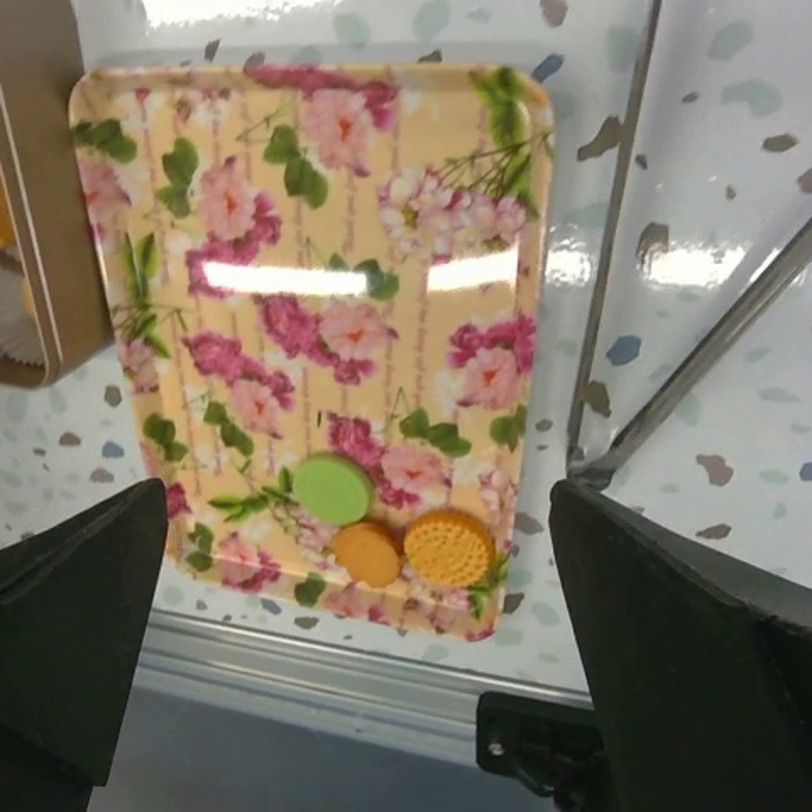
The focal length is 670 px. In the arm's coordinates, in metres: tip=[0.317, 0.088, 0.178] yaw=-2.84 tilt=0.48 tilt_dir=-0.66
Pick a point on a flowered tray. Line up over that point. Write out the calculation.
Flowered tray: at (318, 235)
Spot straight below the gripper: (473, 285)
Gap right in the picture ≈ -0.071 m
Gap up in the picture ≈ 0.017 m
Picture right, in the arm's axes = (cos(yaw), sin(yaw)) = (cos(-2.84), sin(-2.84)) = (-0.955, -0.297)
Picture up, in the arm's axes = (-sin(yaw), cos(yaw)) = (0.297, -0.955)
Move = gap right × picture right + gap up × picture up = -0.071 × (-0.955, -0.297) + 0.017 × (0.297, -0.955) = (0.073, 0.005) m
New position = tip + move = (0.317, 0.088) + (0.073, 0.005) = (0.390, 0.093) m
Distance to move = √(0.073² + 0.005²) = 0.073 m
Lined up already (within 0.02 m)? 0.073 ≥ 0.02, so no
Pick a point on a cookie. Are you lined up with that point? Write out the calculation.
Cookie: at (449, 548)
Spot straight below the gripper: (473, 285)
Gap right in the picture ≈ -0.002 m
Gap up in the picture ≈ -0.143 m
Picture right, in the arm's axes = (cos(yaw), sin(yaw)) = (cos(-2.84), sin(-2.84)) = (-0.955, -0.297)
Picture up, in the arm's axes = (-sin(yaw), cos(yaw)) = (0.297, -0.955)
Move = gap right × picture right + gap up × picture up = -0.002 × (-0.955, -0.297) + (-0.143) × (0.297, -0.955) = (-0.041, 0.137) m
New position = tip + move = (0.317, 0.088) + (-0.041, 0.137) = (0.276, 0.225) m
Distance to move = √((-0.041)² + 0.137²) = 0.143 m
Lined up (within 0.02 m)? 0.143 ≥ 0.02, so no
